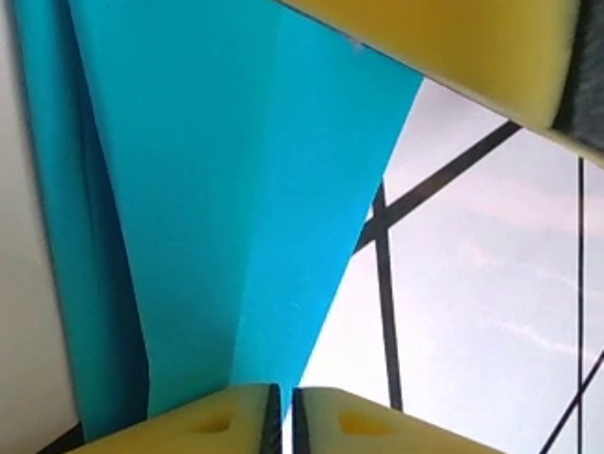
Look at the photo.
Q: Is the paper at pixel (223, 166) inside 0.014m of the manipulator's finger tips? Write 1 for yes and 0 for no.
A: 0
